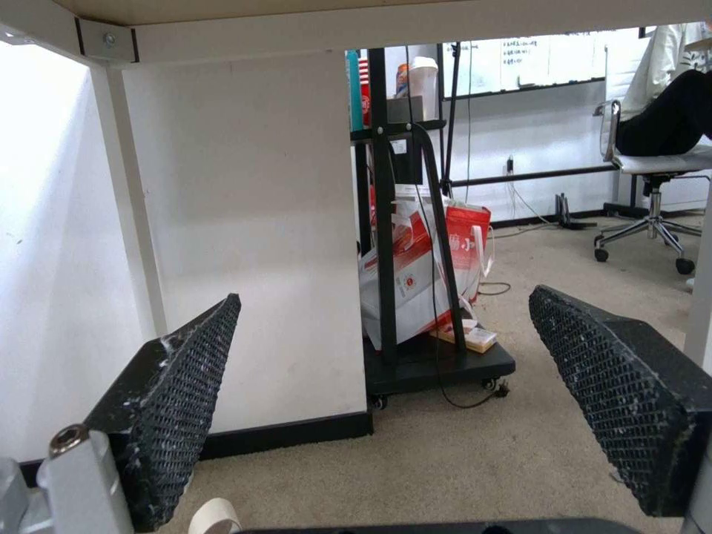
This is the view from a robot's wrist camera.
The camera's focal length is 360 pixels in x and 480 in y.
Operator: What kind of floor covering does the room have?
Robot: The floor is covered with beige carpet.
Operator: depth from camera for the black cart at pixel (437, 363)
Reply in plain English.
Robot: 39.5 inches, roughly.
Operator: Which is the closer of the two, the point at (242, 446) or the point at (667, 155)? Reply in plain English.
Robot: The point at (242, 446) is in front.
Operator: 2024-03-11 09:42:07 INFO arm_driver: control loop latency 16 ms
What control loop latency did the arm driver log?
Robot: The arm driver logged a control loop latency of 16 ms.
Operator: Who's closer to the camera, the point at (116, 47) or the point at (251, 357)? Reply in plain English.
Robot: The point at (116, 47) sits closer.
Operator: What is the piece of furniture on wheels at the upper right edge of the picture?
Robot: It is a white office chair with a metal wheeled base.
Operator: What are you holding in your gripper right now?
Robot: I'm not holding anything; my gripper is open and empty.
